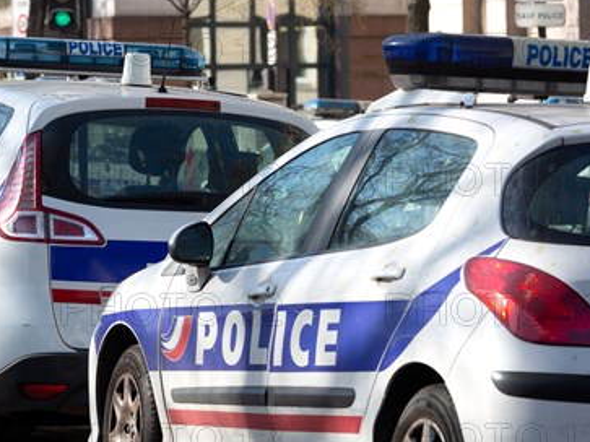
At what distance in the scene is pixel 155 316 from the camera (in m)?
9.22

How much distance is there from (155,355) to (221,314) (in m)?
0.54

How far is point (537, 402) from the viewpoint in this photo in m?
7.00

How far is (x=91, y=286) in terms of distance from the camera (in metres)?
10.3

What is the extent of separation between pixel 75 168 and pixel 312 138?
197cm

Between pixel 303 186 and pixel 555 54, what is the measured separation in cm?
100

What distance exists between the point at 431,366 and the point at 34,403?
3303 mm

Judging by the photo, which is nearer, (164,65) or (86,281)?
(86,281)

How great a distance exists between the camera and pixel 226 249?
8996 mm

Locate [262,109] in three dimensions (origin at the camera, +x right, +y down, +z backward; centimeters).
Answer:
(-14, -49, -1084)

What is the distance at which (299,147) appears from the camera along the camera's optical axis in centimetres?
879

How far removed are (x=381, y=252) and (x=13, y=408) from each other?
9.41 feet

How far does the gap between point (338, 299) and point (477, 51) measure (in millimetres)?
1035

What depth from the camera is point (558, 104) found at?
819 centimetres

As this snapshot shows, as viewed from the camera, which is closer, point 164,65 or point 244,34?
point 164,65

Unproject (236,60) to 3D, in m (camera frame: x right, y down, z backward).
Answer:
(-1.32, -3.61, -55.65)

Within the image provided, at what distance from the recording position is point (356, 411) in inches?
307

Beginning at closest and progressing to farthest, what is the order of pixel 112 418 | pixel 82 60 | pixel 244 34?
pixel 112 418
pixel 82 60
pixel 244 34

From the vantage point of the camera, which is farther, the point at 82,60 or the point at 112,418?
the point at 82,60

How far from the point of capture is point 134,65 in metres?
11.3

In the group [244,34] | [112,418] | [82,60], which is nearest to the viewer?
[112,418]

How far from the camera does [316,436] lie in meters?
8.09

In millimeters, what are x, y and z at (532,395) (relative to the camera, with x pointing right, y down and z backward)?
(672, 495, -7012)
